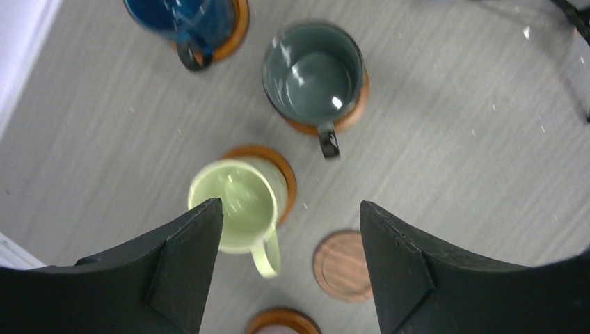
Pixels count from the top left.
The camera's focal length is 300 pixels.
To be level with the coaster at pixel (x=341, y=271), the gripper must still advance six centimetres.
From the hand's current position, the coaster at pixel (x=341, y=271) is to the right.
